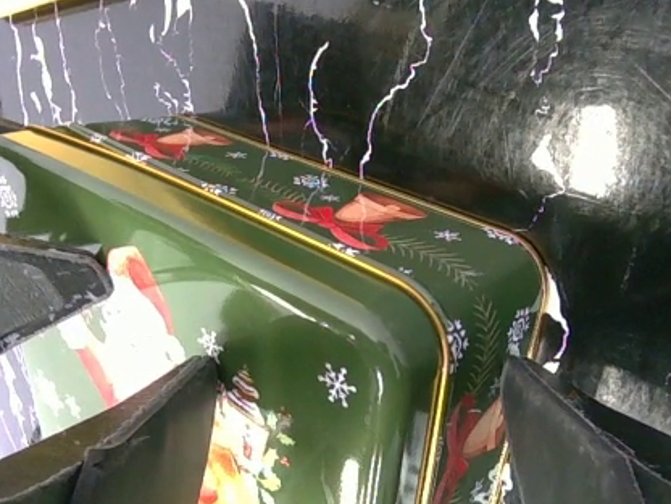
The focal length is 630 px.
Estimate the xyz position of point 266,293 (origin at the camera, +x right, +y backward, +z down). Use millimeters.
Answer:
(-14, -129, 8)

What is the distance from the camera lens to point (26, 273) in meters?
0.160

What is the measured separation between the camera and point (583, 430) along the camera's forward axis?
0.092 meters

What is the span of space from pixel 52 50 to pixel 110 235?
18.4 cm

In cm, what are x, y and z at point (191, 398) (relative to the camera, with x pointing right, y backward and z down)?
(-2.9, -12.5, 2.9)

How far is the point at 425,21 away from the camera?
16.1cm

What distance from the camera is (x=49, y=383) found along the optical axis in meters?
0.229

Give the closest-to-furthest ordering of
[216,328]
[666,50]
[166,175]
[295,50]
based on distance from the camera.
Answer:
[666,50] → [216,328] → [166,175] → [295,50]

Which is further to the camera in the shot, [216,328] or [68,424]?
[68,424]

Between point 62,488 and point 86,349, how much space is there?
0.130m

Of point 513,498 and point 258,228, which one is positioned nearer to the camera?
point 258,228

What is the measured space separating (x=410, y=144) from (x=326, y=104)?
33 millimetres

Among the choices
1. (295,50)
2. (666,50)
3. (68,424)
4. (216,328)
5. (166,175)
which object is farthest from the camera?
(68,424)

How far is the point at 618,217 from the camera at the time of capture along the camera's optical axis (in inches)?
5.40

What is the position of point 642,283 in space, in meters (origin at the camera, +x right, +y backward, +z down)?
(0.068, -0.136, 0.007)

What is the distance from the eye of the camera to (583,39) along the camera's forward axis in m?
0.135

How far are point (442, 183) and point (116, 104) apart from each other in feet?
0.558

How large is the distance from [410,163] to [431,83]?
2.2 cm

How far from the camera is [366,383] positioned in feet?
0.376

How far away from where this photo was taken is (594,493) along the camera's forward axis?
3.38 inches

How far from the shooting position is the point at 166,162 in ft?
0.602

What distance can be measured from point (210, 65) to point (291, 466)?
0.147 m

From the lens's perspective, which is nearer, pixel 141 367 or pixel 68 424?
pixel 141 367
